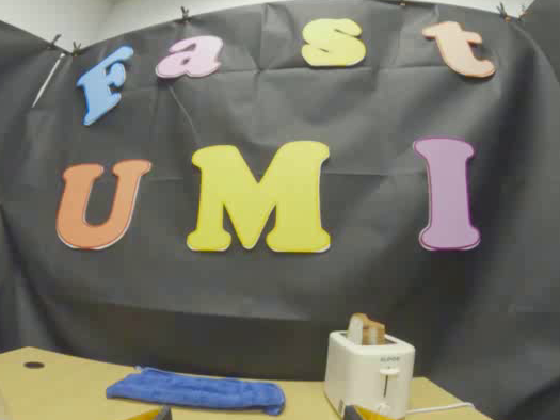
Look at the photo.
1. How far away does the spot at pixel (110, 174) sit from the point where this was shot? (Unit: cm)
About 94.6cm from the camera.
2. Need to know if the spot at pixel (373, 251) is further from the camera than the spot at pixel (32, 419).
yep
3. Which object has the greater depth, the spot at pixel (10, 151) or the spot at pixel (189, 244)?
The spot at pixel (10, 151), by depth.
4. Which of the two, the spot at pixel (260, 415) or the spot at pixel (477, 345), is further from the camera?
That's the spot at pixel (477, 345).
5. I want to know how far the spot at pixel (260, 415) is from the spot at pixel (189, 244). (Unit: cm)
Looks like 49.3cm.
6. how far the spot at pixel (477, 345) from the spot at pixel (110, 174)
(Unit: cm)
It comes to 114.3cm.
